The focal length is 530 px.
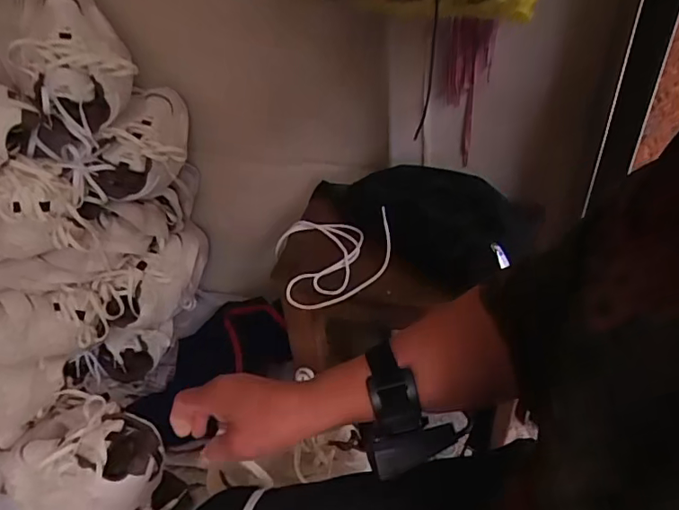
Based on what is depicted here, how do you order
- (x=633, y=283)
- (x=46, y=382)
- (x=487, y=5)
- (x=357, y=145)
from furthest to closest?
(x=357, y=145) > (x=46, y=382) > (x=487, y=5) > (x=633, y=283)

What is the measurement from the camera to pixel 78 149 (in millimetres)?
796

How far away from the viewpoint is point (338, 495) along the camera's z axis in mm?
422

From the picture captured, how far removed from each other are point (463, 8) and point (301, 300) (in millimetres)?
354

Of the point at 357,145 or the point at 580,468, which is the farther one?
the point at 357,145

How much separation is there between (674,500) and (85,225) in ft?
2.660

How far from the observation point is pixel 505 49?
629 mm

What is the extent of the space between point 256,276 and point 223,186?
8.83 inches

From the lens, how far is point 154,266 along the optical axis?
3.021 ft

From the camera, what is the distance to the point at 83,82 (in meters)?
0.767

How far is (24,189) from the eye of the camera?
73.3 cm

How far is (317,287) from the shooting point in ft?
2.094

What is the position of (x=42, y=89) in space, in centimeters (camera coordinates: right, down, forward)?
(-41.9, -23.4, 74.6)

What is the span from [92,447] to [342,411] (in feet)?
1.500

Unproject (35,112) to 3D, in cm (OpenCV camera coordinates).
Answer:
(-41.5, -19.4, 72.2)

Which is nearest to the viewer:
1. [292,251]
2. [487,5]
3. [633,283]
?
[633,283]

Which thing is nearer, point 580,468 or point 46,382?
point 580,468

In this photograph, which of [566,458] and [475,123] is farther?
[475,123]

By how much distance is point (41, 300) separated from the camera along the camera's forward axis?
806mm

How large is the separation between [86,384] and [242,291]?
36.2 cm

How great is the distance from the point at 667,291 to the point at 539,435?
9.1 cm

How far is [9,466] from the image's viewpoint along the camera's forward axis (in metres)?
0.726

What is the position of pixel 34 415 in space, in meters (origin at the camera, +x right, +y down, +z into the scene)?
(-0.499, 0.262, 0.866)
